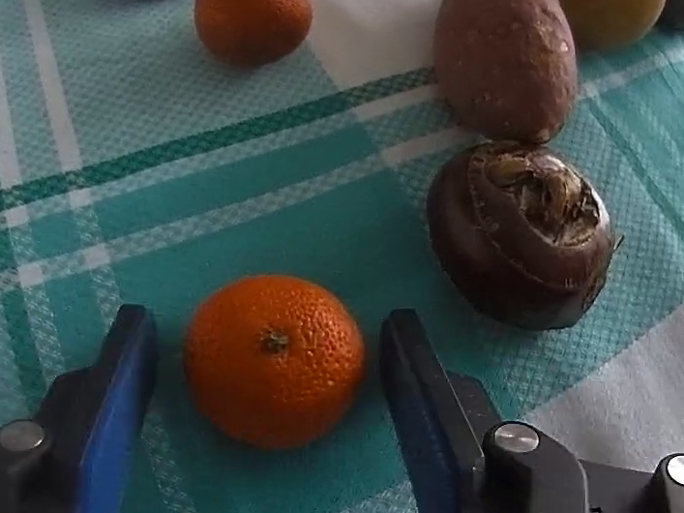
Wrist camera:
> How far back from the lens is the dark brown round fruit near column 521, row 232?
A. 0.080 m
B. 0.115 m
B
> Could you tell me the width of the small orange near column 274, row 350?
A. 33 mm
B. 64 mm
A
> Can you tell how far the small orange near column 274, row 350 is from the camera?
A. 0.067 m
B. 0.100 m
B
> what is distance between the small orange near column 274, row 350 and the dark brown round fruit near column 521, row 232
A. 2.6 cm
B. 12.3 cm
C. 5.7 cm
C
